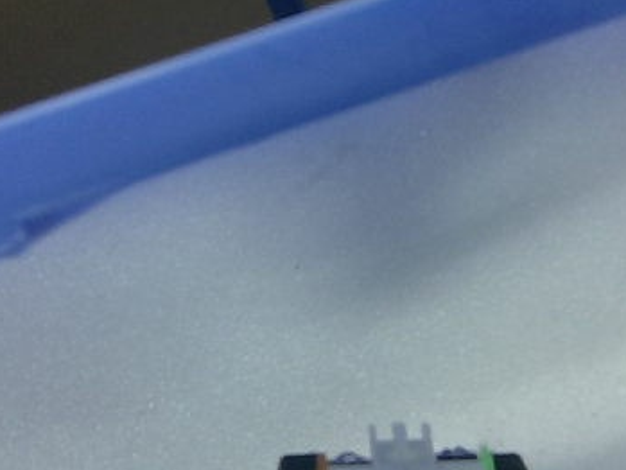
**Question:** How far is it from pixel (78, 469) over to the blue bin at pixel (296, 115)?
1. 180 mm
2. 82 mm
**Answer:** 1. 180 mm

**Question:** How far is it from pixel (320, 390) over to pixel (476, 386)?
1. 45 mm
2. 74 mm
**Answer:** 1. 45 mm

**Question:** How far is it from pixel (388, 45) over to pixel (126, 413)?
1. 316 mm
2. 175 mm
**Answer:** 2. 175 mm

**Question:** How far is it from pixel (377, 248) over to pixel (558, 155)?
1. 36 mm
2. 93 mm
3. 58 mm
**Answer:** 3. 58 mm

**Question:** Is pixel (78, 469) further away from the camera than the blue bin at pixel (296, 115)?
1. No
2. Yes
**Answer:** 2. Yes

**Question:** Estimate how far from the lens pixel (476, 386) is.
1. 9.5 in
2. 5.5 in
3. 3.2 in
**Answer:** 1. 9.5 in

